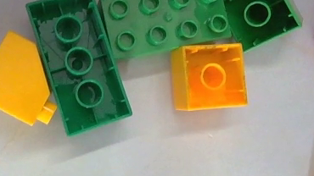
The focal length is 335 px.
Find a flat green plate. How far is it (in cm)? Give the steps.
Position in the image: (166, 20)
Endpoints: (106, 29), (225, 9)
Span in the image = sqrt((225 - 106)^2 + (29 - 9)^2) = 121 px
True span: about 6.3 cm
Depth = focal length * true span / span in the image = 335 * 6.3 / 121 = 17.4 cm
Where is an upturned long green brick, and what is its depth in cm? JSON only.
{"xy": [79, 64], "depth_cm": 15.8}
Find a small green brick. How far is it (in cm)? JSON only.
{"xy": [261, 11], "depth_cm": 17.6}
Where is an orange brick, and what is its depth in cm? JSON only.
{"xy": [209, 76], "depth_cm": 16.6}
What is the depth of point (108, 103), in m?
0.158
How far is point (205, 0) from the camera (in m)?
0.166
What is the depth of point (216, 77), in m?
0.166
